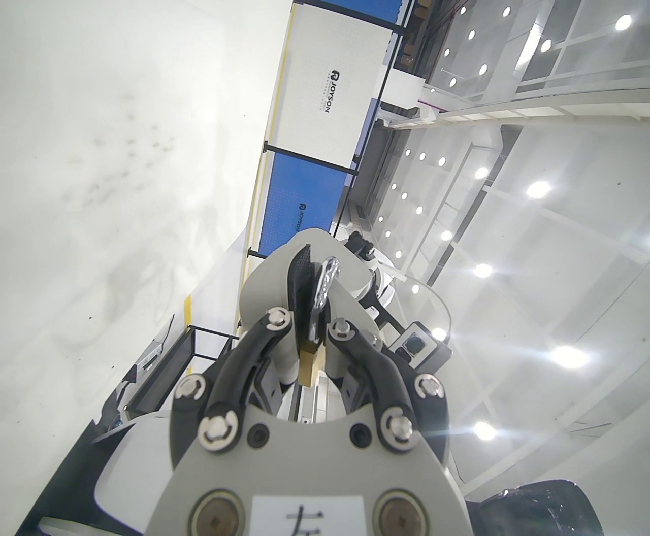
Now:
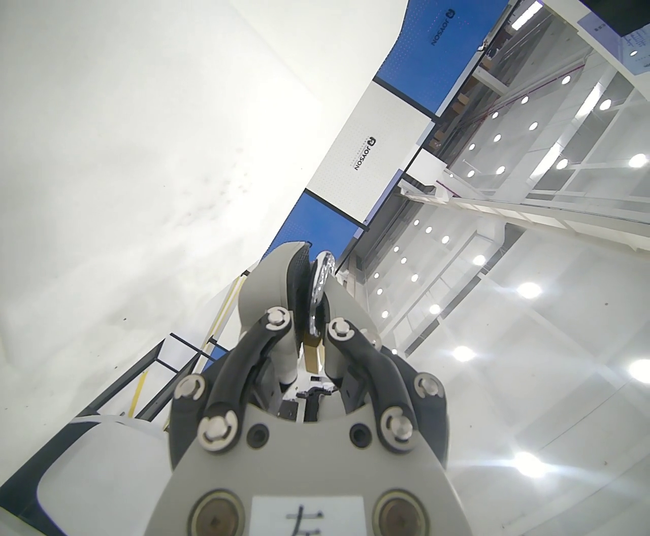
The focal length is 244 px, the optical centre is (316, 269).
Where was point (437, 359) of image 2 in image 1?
[460, 280]
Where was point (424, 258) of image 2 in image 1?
[424, 186]
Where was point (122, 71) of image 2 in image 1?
out of view
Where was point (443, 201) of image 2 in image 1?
[430, 121]
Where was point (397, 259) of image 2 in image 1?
[397, 196]
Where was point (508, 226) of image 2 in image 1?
[504, 128]
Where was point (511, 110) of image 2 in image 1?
[479, 1]
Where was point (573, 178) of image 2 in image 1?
[561, 58]
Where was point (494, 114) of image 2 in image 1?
[462, 10]
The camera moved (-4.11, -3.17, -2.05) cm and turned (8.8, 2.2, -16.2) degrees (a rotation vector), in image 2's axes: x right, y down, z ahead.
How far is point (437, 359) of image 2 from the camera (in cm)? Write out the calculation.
In image 1: (460, 280)
Lens distortion: small
Corrected for the turn = (460, 280) rotated by (-8.8, -2.2, 16.2) degrees = (438, 356)
Disparity in y = 356 - 359 = -3 px, too small to triangulate
Depth by eye ~ 784.5 cm
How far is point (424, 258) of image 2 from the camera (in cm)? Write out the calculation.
In image 1: (424, 186)
Lens distortion: small
Corrected for the turn = (424, 186) rotated by (-8.8, -2.2, 16.2) degrees = (423, 257)
Disparity in x = 423 - 424 = -1 px, too small to triangulate
Depth by eye ~ 976.3 cm
